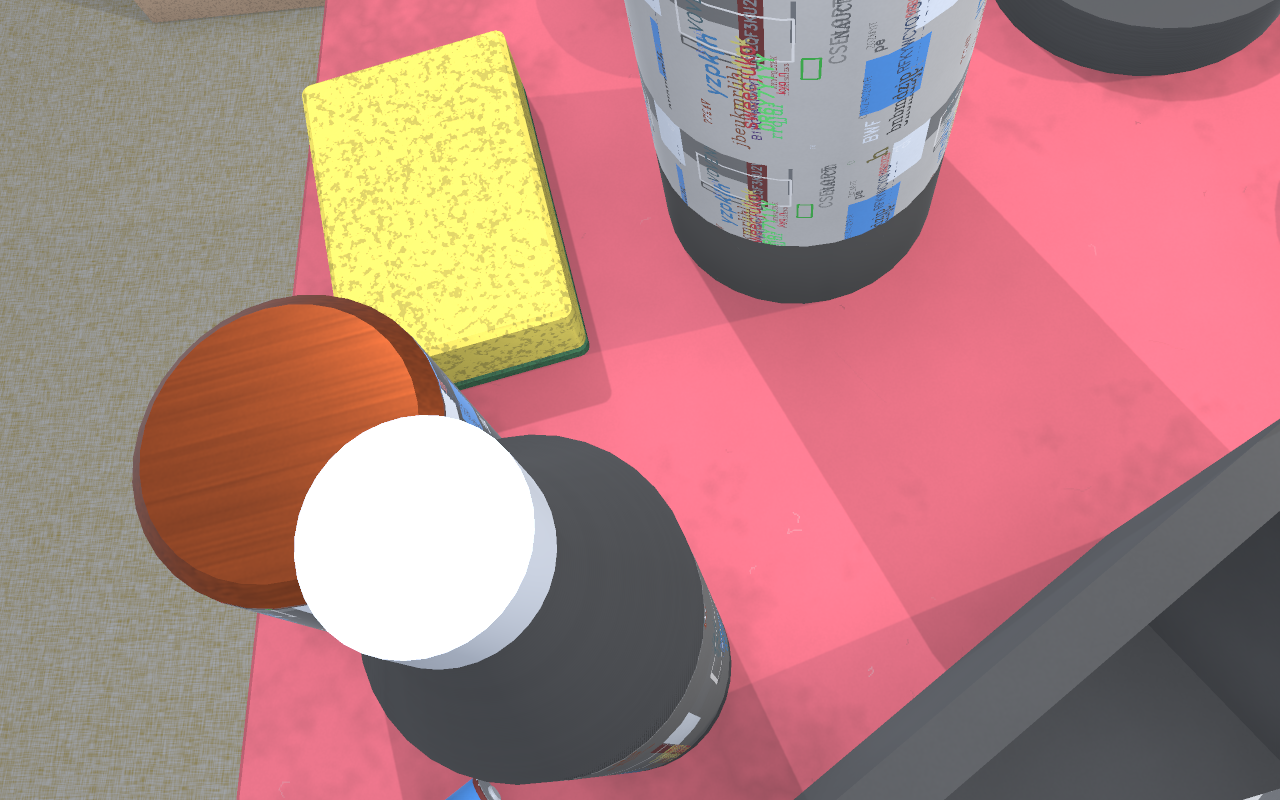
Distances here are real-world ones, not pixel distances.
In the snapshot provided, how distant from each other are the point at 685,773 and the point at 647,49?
194mm

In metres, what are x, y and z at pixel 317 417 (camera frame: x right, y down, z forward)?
(-0.064, 0.003, 0.205)

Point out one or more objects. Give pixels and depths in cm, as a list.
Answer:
- sponge (446, 209): 32.0 cm

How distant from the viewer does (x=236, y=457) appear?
204 mm

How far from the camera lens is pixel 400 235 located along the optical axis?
319 millimetres

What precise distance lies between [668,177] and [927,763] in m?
0.186

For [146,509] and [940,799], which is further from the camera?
[146,509]

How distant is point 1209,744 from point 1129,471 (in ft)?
0.250

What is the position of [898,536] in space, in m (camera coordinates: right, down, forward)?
(0.076, 0.040, 0.303)

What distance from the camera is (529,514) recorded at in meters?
0.123

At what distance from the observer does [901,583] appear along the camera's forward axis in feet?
0.980

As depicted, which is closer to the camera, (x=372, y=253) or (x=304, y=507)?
(x=304, y=507)

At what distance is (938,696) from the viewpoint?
0.214 metres

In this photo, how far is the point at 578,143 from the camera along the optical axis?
0.361 m

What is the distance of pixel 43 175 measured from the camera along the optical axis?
4.675ft

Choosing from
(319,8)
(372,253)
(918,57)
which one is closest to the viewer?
(918,57)

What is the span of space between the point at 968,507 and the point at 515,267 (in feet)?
0.499

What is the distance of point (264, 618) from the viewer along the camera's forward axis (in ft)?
1.049
